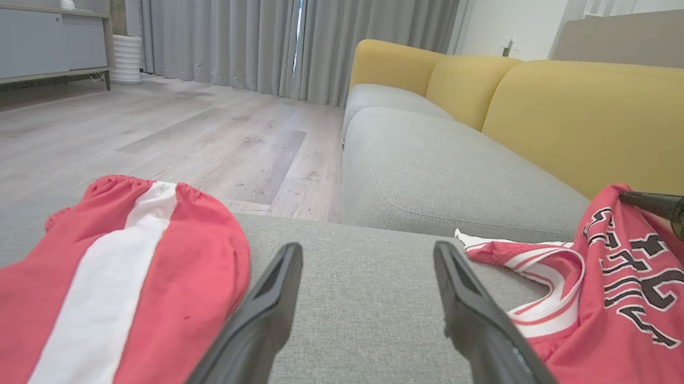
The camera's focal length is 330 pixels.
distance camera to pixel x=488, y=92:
155 centimeters
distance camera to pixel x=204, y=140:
181 centimeters
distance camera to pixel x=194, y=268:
23 centimeters
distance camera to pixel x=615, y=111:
79 centimeters
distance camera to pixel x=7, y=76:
170 centimeters
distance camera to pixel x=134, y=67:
278 centimeters
